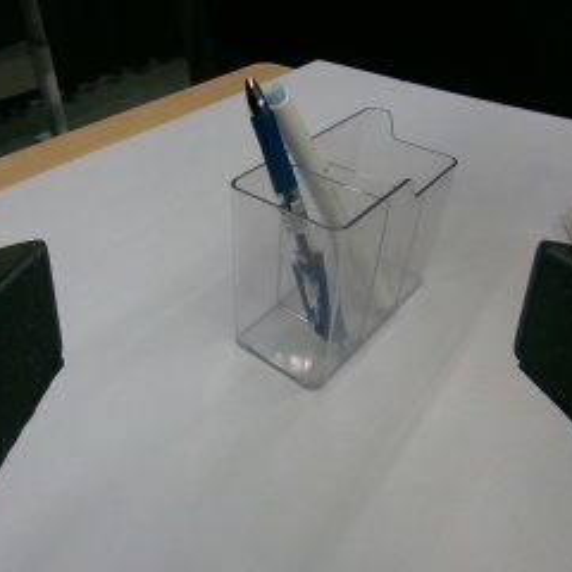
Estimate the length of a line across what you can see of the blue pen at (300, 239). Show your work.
Real size ~ 12.3 cm
Endpoints: (252, 78), (329, 334)
Size in pixels = sqrt((329 - 252)**2 + (334 - 78)**2) = 267 px
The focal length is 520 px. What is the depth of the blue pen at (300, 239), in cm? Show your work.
Depth = focal length * real size / size in pixels = 520 * 12.3 / 267 = 24.0 cm
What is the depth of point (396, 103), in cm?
58.2
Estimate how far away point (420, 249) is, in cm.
30.0
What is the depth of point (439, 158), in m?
0.292
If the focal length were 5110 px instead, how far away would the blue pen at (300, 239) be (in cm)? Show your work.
Depth = focal length * real size / size in pixels = 5110 * 12.3 / 267 = 235.4 cm
